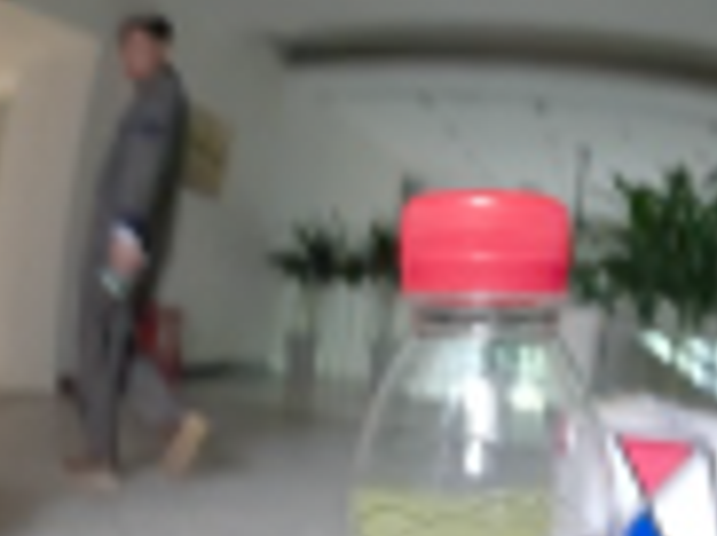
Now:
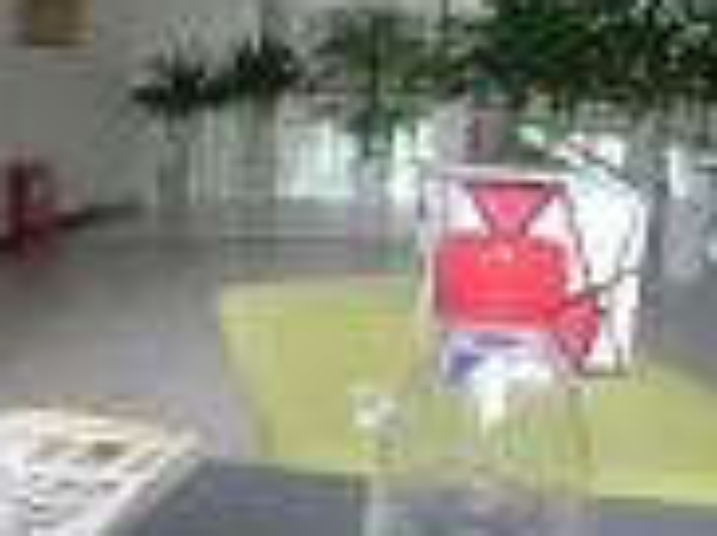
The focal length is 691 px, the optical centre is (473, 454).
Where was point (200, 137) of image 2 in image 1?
[333, 311]
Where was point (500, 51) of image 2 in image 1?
[634, 262]
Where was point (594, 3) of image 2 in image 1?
out of view
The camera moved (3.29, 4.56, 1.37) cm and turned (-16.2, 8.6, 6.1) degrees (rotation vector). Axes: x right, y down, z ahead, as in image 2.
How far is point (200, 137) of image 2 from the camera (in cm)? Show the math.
Match in image 1: (333, 311)
Lens distortion: too large to triangulate
Depth ≈ 575.0 cm
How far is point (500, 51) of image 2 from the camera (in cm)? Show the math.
Match in image 1: (634, 262)
Lens distortion: too large to triangulate
Depth ≈ 298.1 cm
